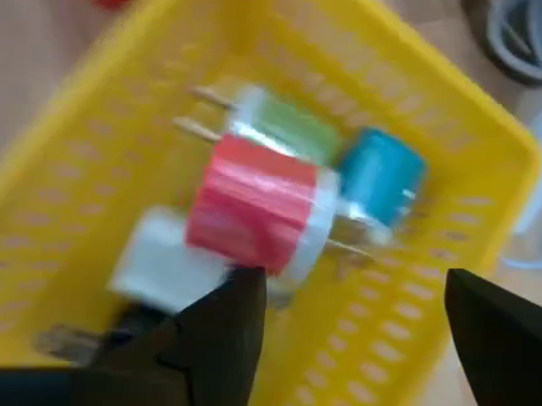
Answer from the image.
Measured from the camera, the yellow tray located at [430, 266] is 134 millimetres away.
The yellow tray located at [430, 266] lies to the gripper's right.
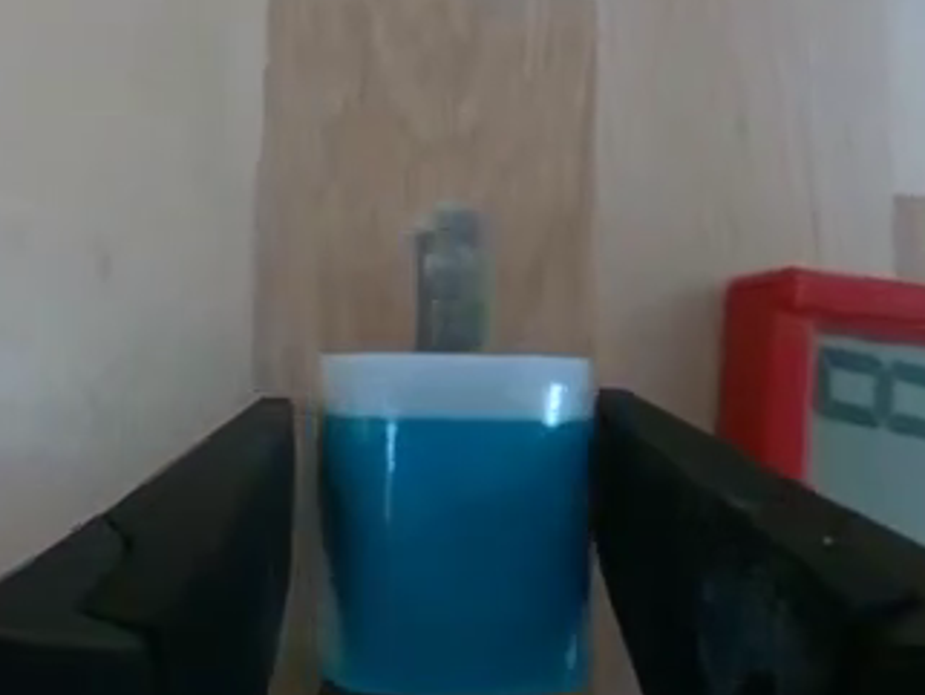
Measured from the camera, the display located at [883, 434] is 116 millimetres away.
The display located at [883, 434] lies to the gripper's right.
